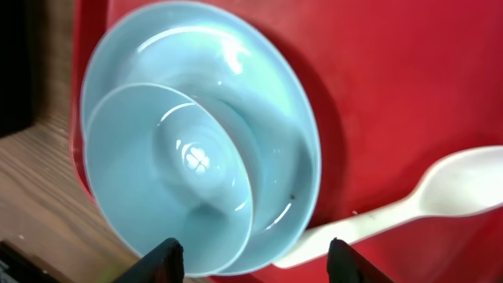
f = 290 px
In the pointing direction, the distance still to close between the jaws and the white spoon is 4.4 cm.
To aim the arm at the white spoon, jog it 10.8 cm right and 0.3 cm up.
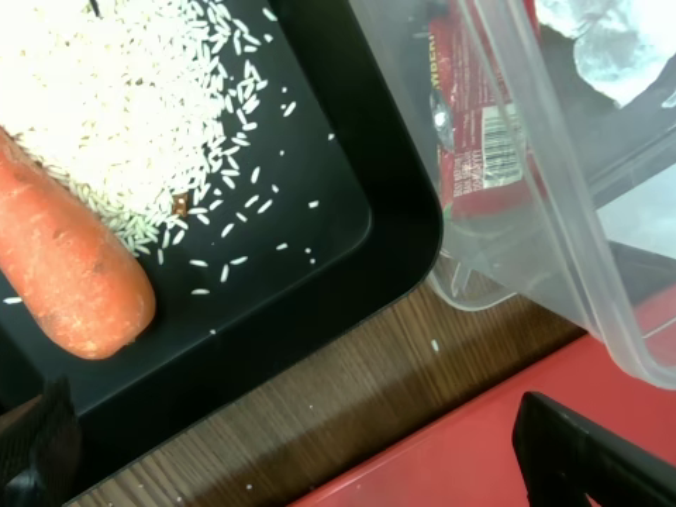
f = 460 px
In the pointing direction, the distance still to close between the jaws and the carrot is 5.3 cm.
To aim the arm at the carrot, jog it 6.8 cm left and 0.5 cm up.
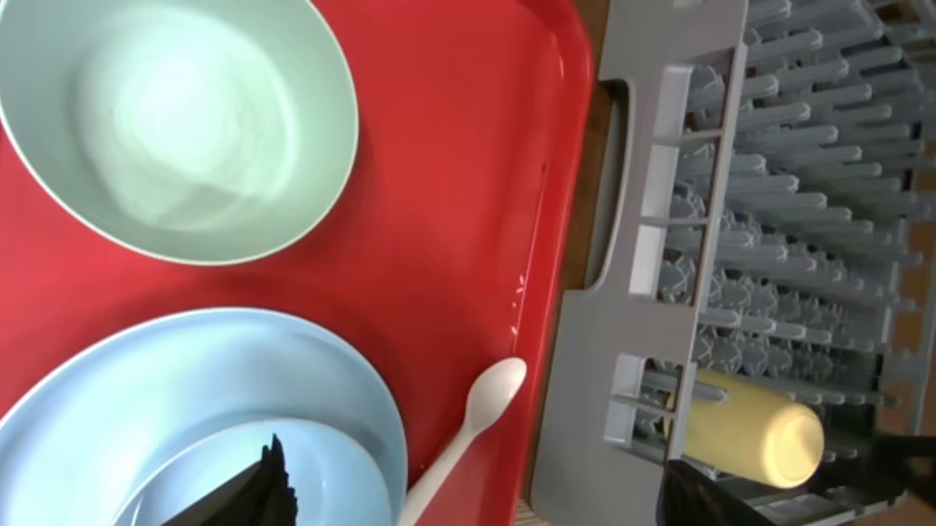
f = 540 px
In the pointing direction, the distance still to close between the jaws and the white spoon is 20.7 cm.
